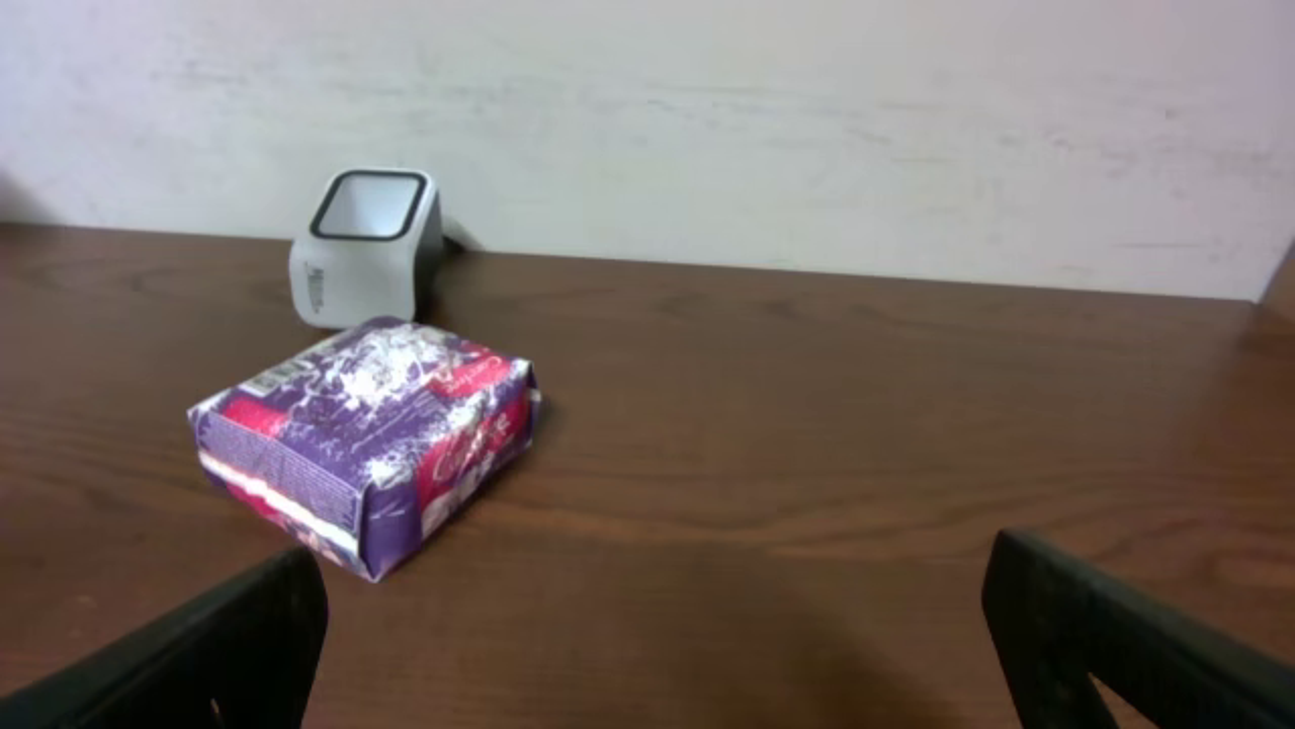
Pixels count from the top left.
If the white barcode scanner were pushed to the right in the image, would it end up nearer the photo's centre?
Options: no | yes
yes
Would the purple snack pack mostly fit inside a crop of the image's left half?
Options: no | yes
yes
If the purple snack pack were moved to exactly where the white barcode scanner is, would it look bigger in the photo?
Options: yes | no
no
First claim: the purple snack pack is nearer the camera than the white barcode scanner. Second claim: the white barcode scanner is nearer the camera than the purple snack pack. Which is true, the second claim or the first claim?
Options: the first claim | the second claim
the first claim
